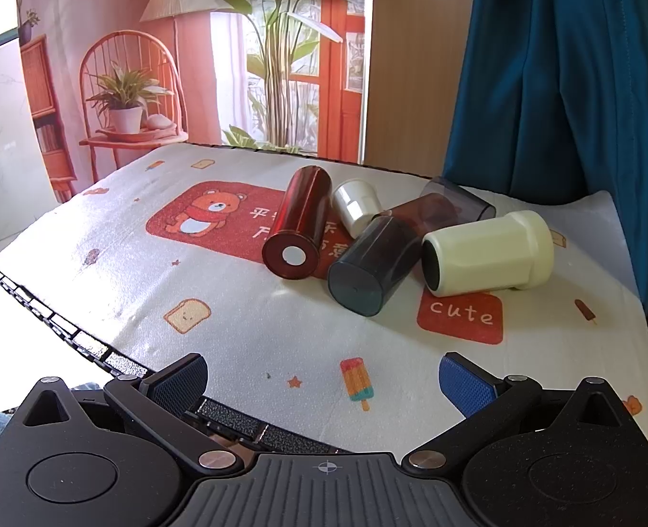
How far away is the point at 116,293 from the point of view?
0.371m

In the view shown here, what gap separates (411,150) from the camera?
0.756m

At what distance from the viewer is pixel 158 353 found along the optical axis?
0.310 metres

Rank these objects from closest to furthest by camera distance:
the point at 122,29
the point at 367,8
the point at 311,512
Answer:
the point at 311,512 → the point at 367,8 → the point at 122,29

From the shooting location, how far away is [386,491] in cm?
4.9

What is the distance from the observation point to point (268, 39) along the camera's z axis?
0.732 m

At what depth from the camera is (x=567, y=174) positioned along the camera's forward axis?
0.499m

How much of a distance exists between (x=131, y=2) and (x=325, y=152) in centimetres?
71.8

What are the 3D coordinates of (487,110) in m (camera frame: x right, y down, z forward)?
(0.267, -0.251, 0.504)

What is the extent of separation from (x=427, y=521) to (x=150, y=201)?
0.605 m

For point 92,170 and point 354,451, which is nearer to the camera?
point 354,451

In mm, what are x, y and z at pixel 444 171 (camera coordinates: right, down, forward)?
(224, -171, 624)

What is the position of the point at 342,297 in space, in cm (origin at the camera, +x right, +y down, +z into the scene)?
(1.8, 3.4, 35.9)

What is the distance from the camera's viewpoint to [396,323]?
34.7cm

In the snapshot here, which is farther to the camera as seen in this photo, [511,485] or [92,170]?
[92,170]

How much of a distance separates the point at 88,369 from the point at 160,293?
12.2cm

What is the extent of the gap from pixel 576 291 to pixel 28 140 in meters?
2.049

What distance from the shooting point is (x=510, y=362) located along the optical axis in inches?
11.97

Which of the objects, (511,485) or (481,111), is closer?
(511,485)

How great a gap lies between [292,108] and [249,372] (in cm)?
71.5

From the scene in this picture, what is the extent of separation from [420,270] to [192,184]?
1.360ft

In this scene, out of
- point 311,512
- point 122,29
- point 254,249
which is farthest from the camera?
point 122,29

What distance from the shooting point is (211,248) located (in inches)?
17.39
